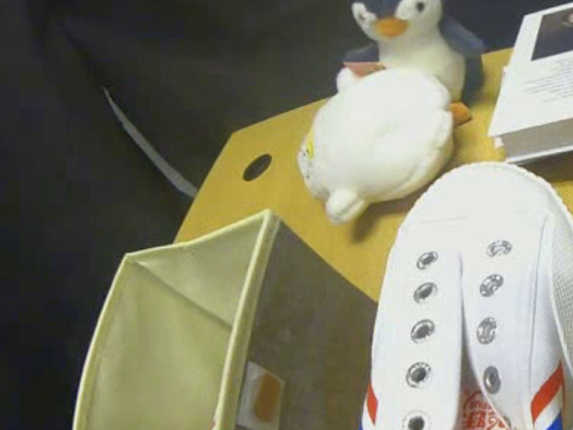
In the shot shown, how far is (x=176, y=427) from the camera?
0.424 meters

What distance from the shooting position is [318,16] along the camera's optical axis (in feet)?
2.625

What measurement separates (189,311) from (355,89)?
0.994 feet

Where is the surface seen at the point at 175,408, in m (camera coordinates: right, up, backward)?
(-0.128, -0.194, -0.430)

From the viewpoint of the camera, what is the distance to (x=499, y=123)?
39.1 centimetres

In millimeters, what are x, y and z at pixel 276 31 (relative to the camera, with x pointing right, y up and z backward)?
(-54, 374, -853)

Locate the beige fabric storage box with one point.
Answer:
(214, 404)

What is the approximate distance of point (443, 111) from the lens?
463 mm

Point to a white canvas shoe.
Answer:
(480, 314)

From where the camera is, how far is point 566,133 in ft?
1.138

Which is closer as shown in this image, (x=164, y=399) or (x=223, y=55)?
(x=164, y=399)

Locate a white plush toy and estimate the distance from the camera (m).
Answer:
(375, 135), 0.471 m

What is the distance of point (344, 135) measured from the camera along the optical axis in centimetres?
48.8

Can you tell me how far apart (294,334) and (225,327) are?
8.47 inches

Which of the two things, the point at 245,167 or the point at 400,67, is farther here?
the point at 245,167

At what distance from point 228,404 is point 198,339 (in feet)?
0.786

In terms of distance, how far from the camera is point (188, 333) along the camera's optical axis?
0.468 meters

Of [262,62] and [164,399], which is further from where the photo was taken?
[262,62]

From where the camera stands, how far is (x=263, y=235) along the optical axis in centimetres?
31.7

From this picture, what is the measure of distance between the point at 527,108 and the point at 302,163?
0.270 metres

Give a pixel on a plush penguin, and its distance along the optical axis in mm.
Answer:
[406, 25], 497 mm
